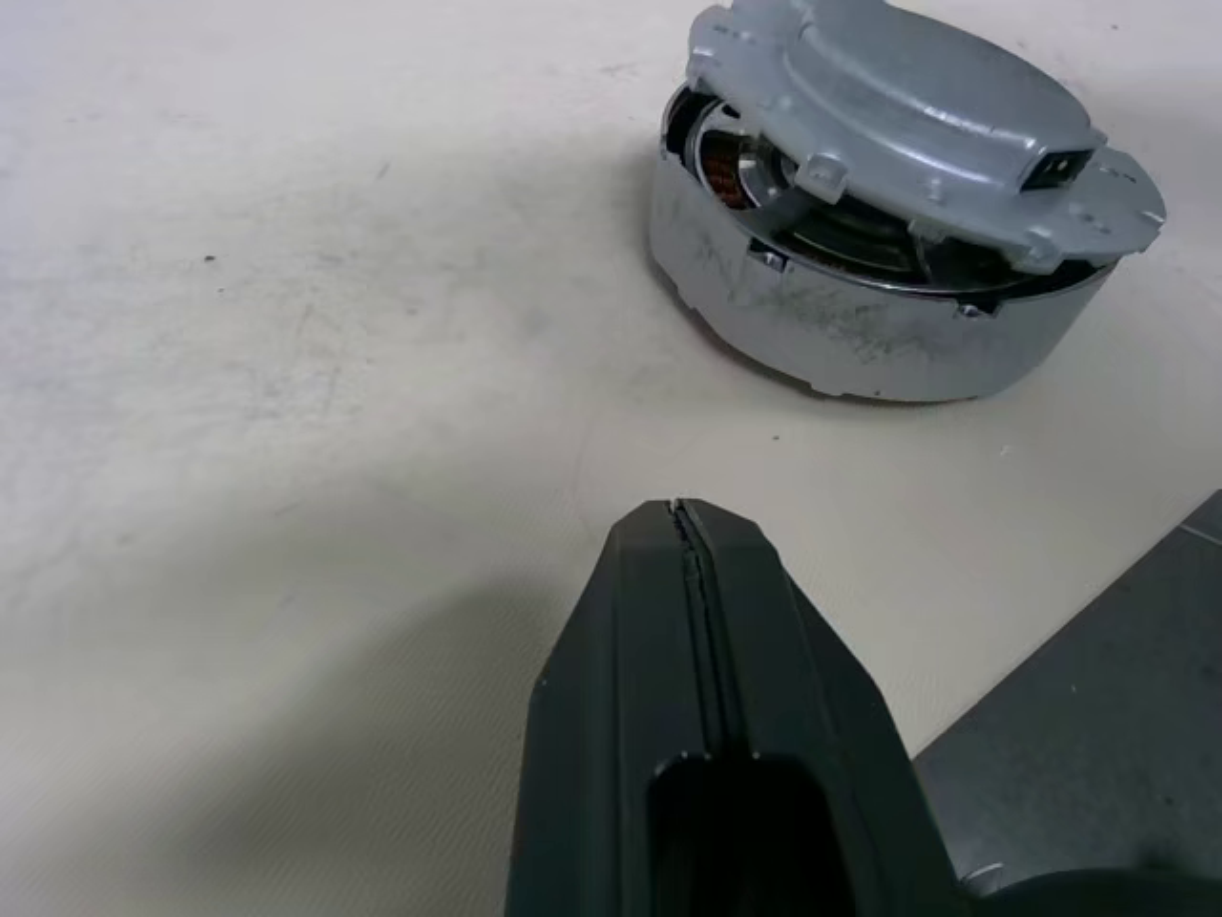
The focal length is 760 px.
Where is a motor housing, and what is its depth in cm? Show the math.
Pixel: (862, 327)
Opposite edges: (660, 122), (1096, 292)
Size in the image = sqrt((1096 - 660)^2 + (292 - 122)^2) = 468 px
Actual size ≈ 9.0 cm
Depth = focal length * actual size / size in the image = 760 * 9.0 / 468 = 14.6 cm
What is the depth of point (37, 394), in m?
0.13
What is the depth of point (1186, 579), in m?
0.13
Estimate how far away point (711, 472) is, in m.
0.14
